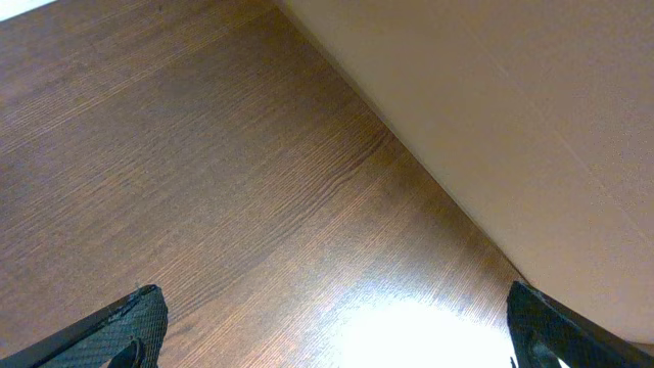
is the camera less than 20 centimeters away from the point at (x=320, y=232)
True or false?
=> false
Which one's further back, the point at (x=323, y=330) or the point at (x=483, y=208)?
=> point at (x=483, y=208)
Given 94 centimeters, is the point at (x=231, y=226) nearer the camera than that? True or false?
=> true
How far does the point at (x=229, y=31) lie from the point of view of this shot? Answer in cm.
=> 49.3
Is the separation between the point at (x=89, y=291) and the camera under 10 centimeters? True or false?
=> false
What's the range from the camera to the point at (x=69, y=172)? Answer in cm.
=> 37.6
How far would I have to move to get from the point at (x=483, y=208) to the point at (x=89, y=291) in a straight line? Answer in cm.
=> 51.0
